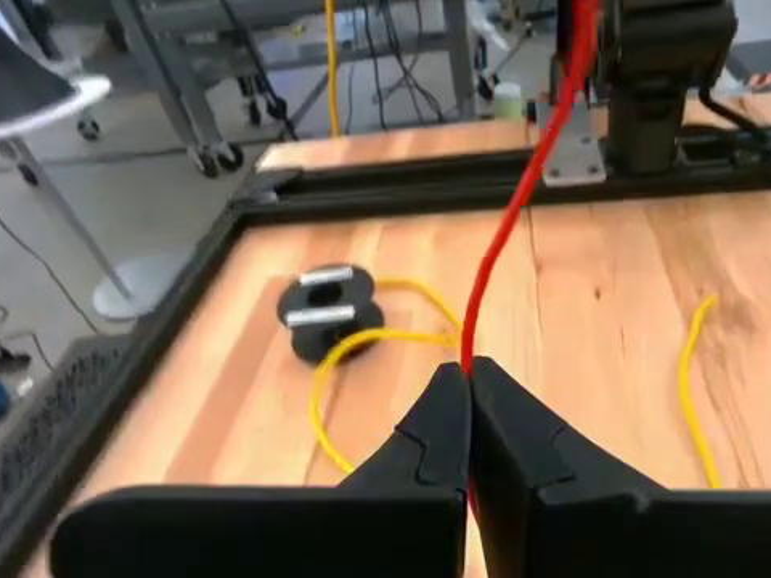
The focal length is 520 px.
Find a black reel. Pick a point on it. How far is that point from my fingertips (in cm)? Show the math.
Where the fingertips would meet: at (470, 385), depth ≈ 11.0 cm
Black reel: at (325, 305), depth ≈ 34.0 cm
Ahead = object depth − fingertip depth = 34.0 − 11.0 = 23.0 cm
Right of the fingertips ≈ -7.3 cm
Down from the fingertips ≈ -1.1 cm
Total distance = √(ahead² + right² + down²) = √(23.0² + (-7.3)² + (-1.1)²) = 24.2 cm
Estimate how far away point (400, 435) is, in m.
0.070
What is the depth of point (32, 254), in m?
2.088
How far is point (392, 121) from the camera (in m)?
2.212
